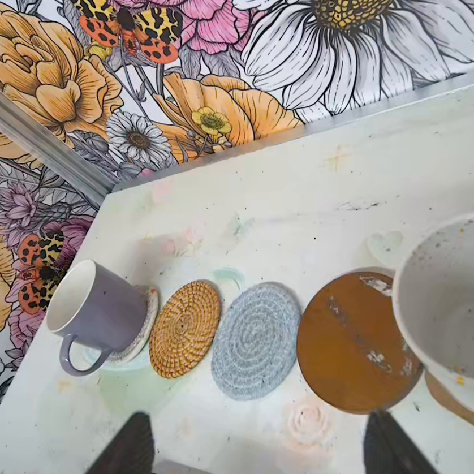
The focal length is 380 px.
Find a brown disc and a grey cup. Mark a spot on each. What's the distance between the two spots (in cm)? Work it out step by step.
Brown disc: at (184, 332), depth ≈ 44.0 cm
Grey cup: at (97, 311), depth ≈ 43.6 cm
Gap across the image ≈ 10.2 cm
Depth gap = 44.0 - 43.6 = 0.4 cm
Distance = √(gap across the image² + depth gap²) = √(10.2² + 0.4²) = 10.2 cm
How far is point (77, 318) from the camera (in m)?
0.422
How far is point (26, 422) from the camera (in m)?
0.532
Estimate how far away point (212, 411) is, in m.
0.368
